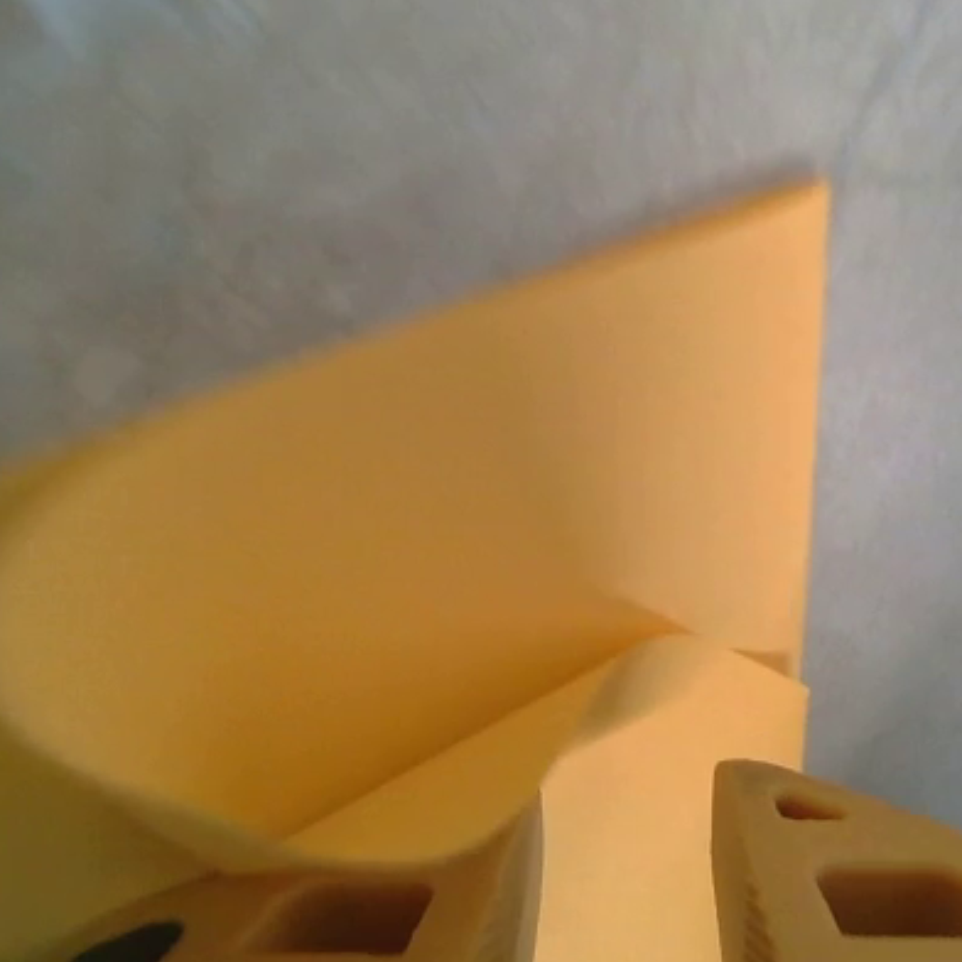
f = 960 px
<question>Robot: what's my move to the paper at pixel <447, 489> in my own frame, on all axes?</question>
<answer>I'd say 1.3 centimeters to the left, 3.8 centimeters up and 0.5 centimeters back.</answer>
